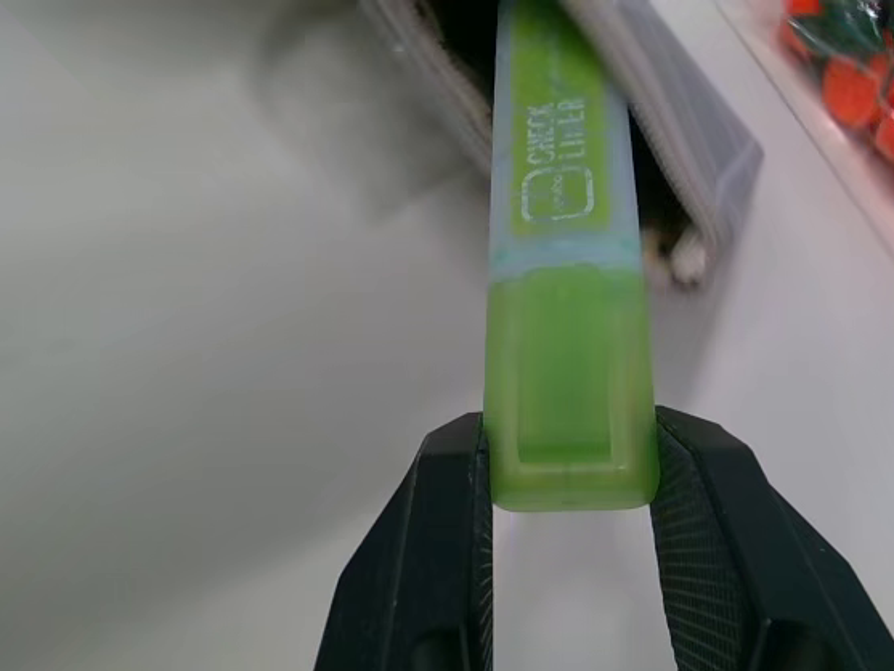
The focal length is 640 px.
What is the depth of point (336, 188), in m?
0.156
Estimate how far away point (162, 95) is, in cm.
14.7
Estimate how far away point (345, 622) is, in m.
0.061
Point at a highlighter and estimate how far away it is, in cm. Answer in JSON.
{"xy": [570, 289], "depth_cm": 9.9}
